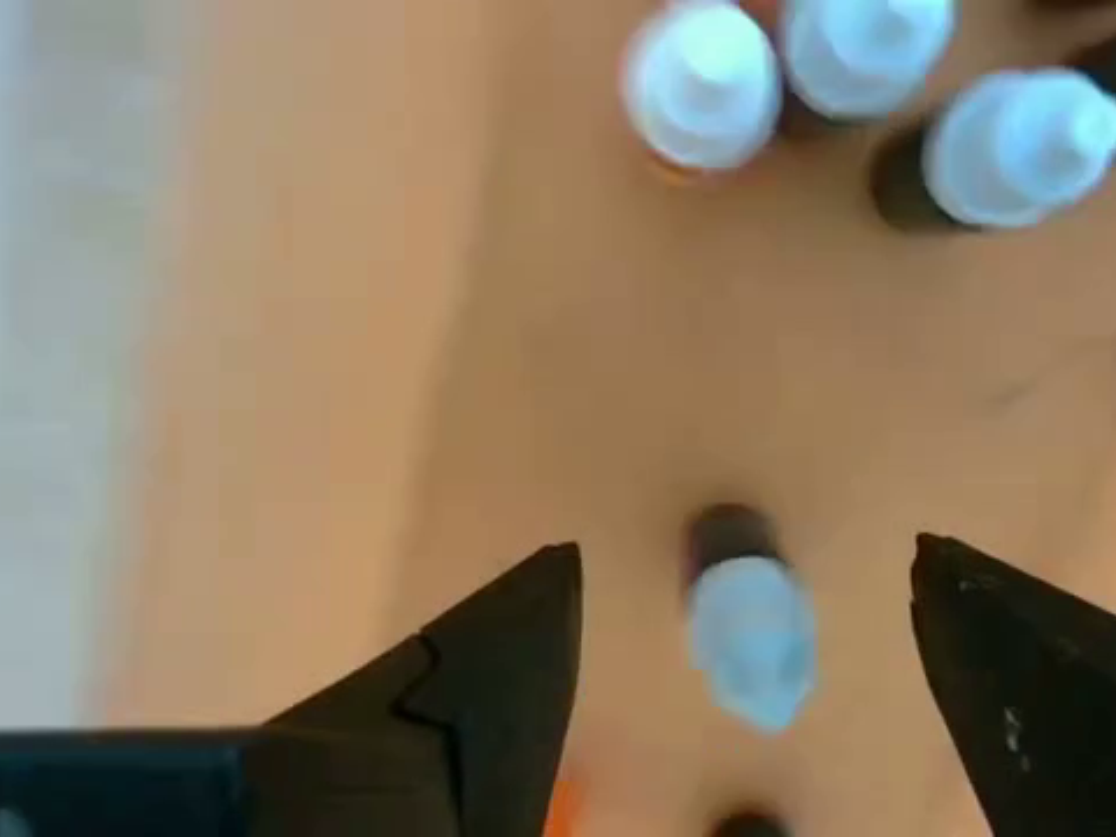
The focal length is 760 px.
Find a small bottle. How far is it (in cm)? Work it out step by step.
Pixel: (1003, 159)
Endpoints: (997, 74), (1001, 227)
Apparent span = √((1001 − 997)² + (227 − 74)²) = 153 px
True span ≈ 1.7 cm
Distance from the camera = focal length × true span / apparent span = 760 × 1.7 / 153 = 8.4 cm
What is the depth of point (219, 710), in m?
0.141
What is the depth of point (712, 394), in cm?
13.1
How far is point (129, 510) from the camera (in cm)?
13.1
